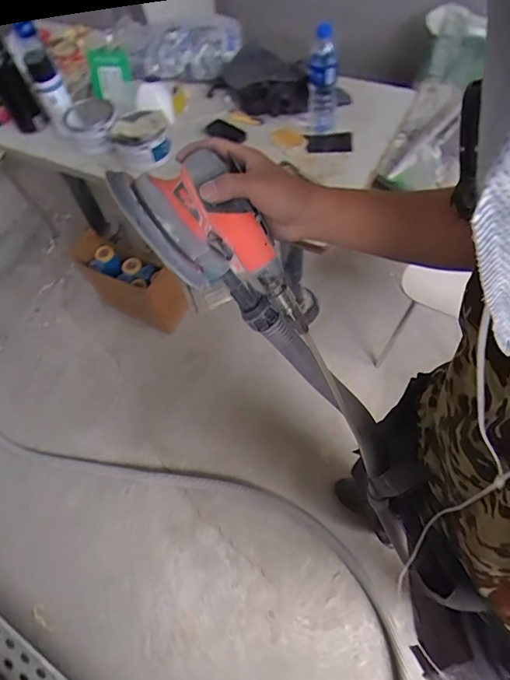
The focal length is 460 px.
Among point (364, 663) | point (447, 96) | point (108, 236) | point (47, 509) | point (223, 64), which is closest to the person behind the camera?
point (364, 663)

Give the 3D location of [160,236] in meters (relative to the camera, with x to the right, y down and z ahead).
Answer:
(-0.086, -0.094, 0.424)

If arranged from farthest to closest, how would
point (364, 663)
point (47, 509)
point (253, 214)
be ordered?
point (47, 509)
point (364, 663)
point (253, 214)

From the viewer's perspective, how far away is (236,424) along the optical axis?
1.507 metres

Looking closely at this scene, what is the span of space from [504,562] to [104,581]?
1235mm

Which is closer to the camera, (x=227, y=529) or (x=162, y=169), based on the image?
(x=162, y=169)

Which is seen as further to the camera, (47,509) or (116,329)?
(116,329)

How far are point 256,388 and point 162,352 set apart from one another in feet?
1.193

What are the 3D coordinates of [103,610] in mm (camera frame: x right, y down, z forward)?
(-415, 737, 1269)

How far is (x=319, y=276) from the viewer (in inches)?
66.89

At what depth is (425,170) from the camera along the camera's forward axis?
190.3cm

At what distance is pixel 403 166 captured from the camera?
1.837 m

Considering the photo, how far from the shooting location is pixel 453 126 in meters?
1.791

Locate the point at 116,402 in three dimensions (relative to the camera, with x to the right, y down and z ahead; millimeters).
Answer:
(-465, 210, 1557)

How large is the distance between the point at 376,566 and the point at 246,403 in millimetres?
607

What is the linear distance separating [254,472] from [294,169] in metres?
0.875

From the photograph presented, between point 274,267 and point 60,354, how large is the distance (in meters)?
1.305

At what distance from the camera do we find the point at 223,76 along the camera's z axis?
1.281m

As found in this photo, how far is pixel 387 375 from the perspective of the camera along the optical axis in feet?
4.956

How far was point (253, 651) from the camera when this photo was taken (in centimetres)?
116.7

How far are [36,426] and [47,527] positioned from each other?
12.54 inches

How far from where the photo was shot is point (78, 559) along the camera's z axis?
1.363 m
